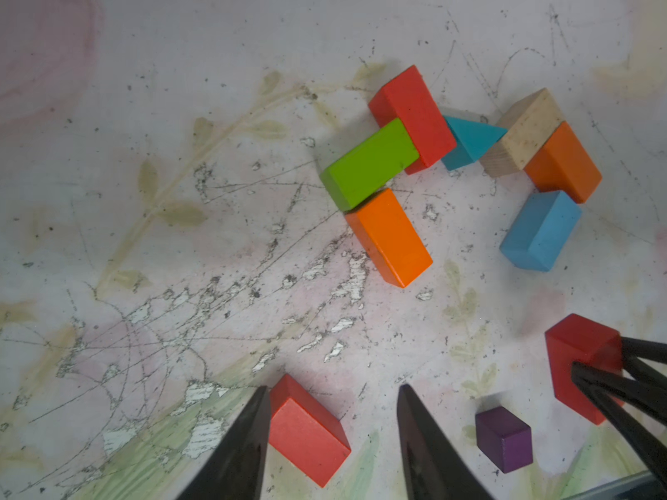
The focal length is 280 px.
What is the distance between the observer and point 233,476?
64 mm

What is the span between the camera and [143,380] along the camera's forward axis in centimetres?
18.5

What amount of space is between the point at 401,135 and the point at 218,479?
187 millimetres

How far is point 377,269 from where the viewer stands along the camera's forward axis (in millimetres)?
220

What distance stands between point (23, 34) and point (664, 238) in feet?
1.829

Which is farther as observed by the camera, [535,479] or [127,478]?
[535,479]

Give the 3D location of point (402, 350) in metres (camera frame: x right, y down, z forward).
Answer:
(0.056, 0.076, 0.229)

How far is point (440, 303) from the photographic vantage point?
23.6 cm

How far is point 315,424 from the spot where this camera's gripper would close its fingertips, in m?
0.104

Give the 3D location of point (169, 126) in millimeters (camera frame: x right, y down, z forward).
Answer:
(-106, -75, 181)

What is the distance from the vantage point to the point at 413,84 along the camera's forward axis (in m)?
0.188

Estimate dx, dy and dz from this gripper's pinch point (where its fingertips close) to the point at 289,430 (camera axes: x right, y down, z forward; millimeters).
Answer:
(-28, 58, 83)

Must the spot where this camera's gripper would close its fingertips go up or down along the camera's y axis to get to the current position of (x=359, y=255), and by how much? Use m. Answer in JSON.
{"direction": "up", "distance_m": 0.045}

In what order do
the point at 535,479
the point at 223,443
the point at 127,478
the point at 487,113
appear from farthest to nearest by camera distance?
the point at 535,479 → the point at 487,113 → the point at 127,478 → the point at 223,443

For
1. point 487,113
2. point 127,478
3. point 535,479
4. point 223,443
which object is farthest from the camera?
point 535,479

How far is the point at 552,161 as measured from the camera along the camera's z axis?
0.728 feet

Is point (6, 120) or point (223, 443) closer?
point (223, 443)

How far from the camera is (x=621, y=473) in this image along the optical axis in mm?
296

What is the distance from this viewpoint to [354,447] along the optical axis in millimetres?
223

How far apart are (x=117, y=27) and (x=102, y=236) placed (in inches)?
4.76

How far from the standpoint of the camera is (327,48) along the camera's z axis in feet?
0.664

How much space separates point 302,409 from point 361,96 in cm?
21.0

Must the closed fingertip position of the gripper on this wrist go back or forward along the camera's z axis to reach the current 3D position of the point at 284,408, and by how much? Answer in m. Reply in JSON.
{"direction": "forward", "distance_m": 0.082}

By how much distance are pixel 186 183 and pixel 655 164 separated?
1.464ft

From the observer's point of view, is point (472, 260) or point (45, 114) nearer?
point (45, 114)

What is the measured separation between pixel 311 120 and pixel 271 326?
0.466 feet

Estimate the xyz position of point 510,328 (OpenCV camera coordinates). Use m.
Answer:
(0.159, 0.066, 0.254)
